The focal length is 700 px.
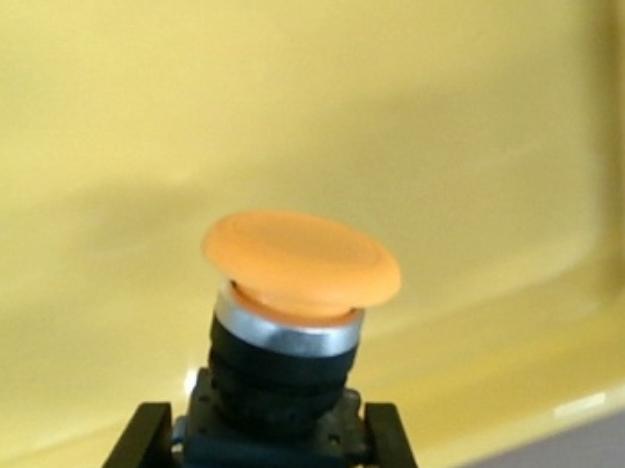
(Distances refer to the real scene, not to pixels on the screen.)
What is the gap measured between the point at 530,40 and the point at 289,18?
76 millimetres

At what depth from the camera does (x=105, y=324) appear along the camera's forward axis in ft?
0.777

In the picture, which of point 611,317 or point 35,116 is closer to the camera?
point 35,116

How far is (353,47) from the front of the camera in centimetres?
20.3

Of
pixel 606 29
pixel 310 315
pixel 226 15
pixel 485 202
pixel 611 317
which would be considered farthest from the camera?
pixel 611 317

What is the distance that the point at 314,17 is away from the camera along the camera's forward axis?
197mm

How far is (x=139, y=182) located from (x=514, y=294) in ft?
0.470

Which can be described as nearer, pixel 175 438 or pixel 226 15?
pixel 175 438

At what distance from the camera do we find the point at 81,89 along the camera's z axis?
0.195 meters

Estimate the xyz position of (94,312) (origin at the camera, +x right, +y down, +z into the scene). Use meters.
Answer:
(-0.072, 0.026, 0.234)

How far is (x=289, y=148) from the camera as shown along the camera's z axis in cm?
21.6

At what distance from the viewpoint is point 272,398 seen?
13.7 centimetres

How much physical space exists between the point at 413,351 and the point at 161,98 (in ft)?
0.444

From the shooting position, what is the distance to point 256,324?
134 millimetres

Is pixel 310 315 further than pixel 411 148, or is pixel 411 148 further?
pixel 411 148

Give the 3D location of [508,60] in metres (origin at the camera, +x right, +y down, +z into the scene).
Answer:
(0.061, -0.054, 0.214)

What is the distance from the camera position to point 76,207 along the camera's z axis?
0.213 m

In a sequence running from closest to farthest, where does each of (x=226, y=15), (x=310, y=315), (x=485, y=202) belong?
(x=310, y=315), (x=226, y=15), (x=485, y=202)

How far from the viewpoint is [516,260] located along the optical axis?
255mm

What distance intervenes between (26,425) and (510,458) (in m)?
0.200

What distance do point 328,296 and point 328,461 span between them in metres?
0.032

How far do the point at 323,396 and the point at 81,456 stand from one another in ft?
0.523

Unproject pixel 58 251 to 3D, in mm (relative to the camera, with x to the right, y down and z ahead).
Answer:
(-80, 5, 220)
